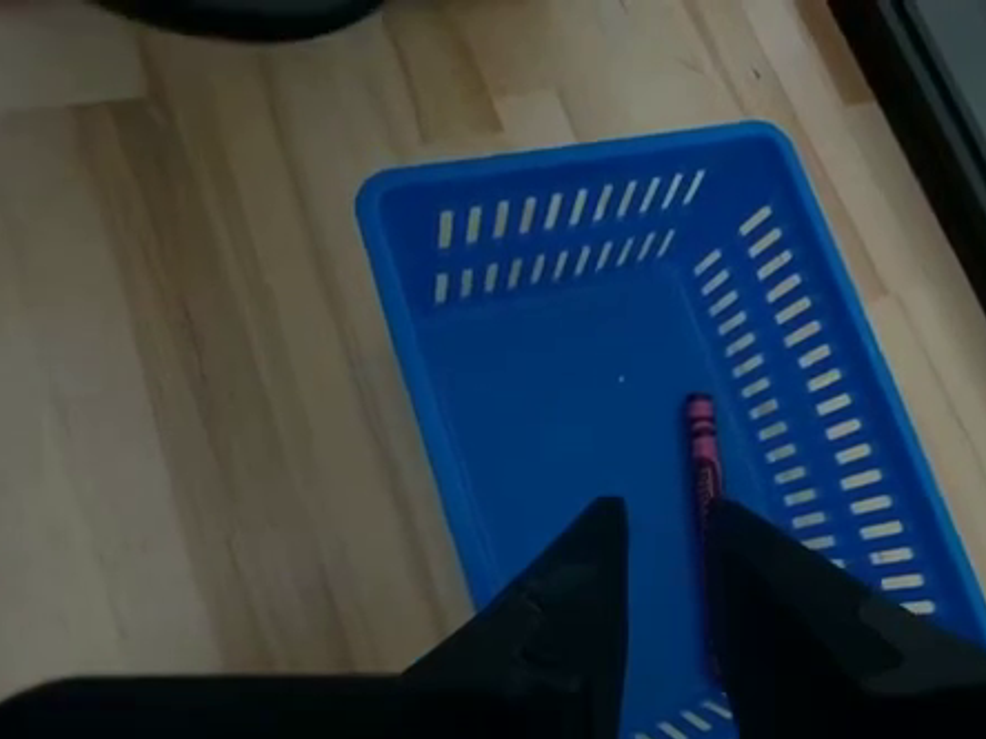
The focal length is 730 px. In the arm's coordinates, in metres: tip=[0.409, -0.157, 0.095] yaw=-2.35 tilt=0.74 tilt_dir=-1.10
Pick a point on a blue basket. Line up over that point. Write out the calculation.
Blue basket: at (556, 358)
Spot straight below the gripper: (541, 585)
Gap right in the picture ≈ 0.001 m
Gap up in the picture ≈ 0.066 m
Picture right, in the arm's axes = (cos(yaw), sin(yaw)) = (cos(-2.35), sin(-2.35)) = (-0.703, -0.711)
Picture up, in the arm's axes = (-sin(yaw), cos(yaw)) = (0.711, -0.703)
Move = gap right · picture right + gap up · picture up = 0.001 · (-0.703, -0.711) + 0.066 · (0.711, -0.703) = (0.046, -0.047) m
New position = tip + move = (0.409, -0.157) + (0.046, -0.047) = (0.455, -0.204) m
Distance to move = √(0.046² + (-0.047)²) = 0.066 m
Already lined up (within 0.02 m)? 0.066 ≥ 0.02, so no
